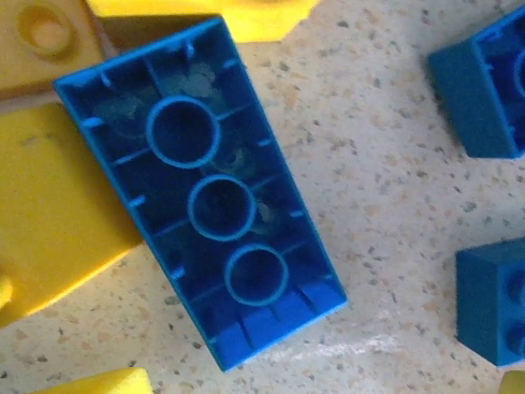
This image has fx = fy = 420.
Which of the small square blue brick seen at x=521, y=297 or the long blue brick seen at x=204, y=195 could be slid right, as the camera sees it, without getting any closer to the other?
=> the small square blue brick
To tow the small square blue brick seen at x=521, y=297 further from the centre of the photo, which side of it should the rope be tied to, right or left?
=> right
